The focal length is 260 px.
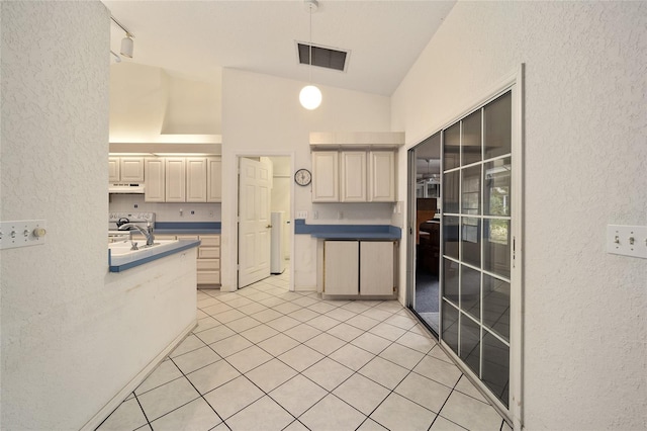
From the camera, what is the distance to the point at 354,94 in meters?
3.98

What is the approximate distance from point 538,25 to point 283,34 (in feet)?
8.09

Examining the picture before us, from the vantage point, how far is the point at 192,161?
4238mm

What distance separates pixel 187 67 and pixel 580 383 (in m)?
5.24

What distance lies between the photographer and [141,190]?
4246 millimetres

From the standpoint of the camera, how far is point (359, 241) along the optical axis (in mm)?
3498

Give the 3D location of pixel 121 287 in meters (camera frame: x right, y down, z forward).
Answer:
(-1.30, 0.47, 1.66)

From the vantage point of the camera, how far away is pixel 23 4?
1.09 meters

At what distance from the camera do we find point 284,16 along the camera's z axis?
257cm

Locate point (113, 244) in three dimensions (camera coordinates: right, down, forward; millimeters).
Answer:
(-1779, 244, 2186)

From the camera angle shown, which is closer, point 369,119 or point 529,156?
point 529,156

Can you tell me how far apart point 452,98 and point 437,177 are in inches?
149

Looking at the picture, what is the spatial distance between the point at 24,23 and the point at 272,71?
3044 mm

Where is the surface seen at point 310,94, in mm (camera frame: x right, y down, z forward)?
(-127, -1214, 2590)

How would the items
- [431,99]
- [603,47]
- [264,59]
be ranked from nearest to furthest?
[603,47]
[431,99]
[264,59]

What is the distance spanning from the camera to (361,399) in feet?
5.45

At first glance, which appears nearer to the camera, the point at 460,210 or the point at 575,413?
the point at 575,413

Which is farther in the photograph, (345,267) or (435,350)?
(345,267)

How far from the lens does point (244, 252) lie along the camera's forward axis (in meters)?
4.04

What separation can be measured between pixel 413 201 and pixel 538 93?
197cm

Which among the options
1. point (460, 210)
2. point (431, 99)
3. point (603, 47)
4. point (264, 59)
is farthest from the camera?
point (264, 59)

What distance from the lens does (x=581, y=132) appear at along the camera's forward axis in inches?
42.4

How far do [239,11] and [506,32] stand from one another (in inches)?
94.4
